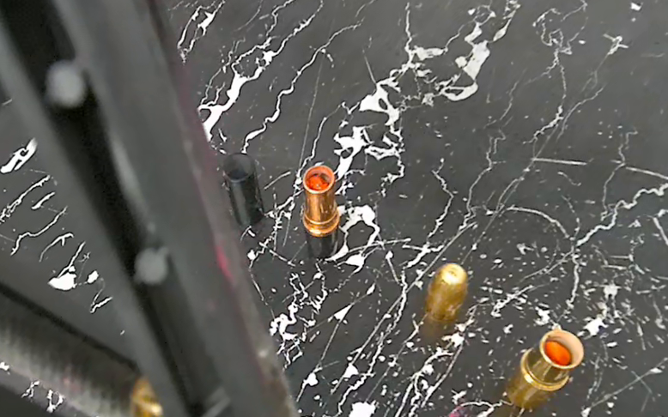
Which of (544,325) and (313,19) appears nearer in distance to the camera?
(544,325)

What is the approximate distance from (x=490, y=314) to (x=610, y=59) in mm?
185

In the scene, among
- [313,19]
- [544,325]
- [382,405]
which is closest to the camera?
[382,405]

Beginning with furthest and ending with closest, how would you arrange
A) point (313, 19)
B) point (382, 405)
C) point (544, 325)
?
point (313, 19)
point (544, 325)
point (382, 405)

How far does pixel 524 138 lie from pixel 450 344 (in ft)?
0.446

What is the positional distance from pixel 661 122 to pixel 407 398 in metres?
0.219

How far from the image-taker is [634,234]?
36.0 centimetres

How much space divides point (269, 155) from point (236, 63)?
0.085 m

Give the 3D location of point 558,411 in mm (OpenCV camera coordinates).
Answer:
(107, 96, 310)

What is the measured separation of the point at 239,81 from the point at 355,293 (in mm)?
179

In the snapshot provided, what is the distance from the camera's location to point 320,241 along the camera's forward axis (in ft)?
1.115

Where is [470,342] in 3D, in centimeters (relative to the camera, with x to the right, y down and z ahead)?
(6.9, 6.9, 32.8)

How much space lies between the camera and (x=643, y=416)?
0.309m

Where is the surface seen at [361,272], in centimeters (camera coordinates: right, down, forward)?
(1.2, 3.6, 35.0)

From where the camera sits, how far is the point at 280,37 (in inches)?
17.74

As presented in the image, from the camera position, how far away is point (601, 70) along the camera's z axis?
41.8 cm

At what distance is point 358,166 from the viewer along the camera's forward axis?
388 mm

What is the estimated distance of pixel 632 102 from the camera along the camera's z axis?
1.330 ft

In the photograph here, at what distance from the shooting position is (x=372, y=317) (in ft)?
1.101

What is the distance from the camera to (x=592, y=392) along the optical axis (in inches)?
12.41

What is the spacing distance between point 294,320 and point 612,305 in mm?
165

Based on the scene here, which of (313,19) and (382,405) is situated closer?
(382,405)
